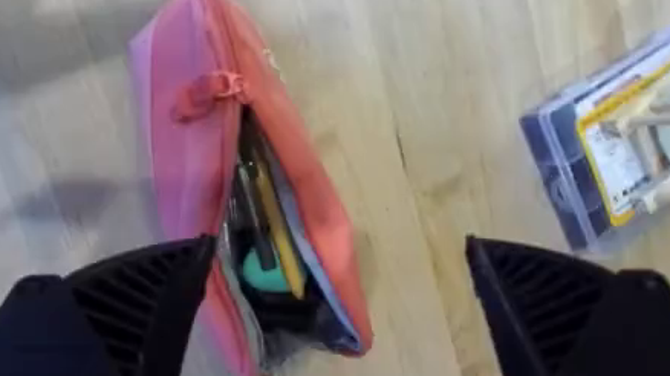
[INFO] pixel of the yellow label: (620, 132)
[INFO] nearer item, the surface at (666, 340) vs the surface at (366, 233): the surface at (666, 340)
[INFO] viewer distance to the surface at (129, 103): 0.346 metres
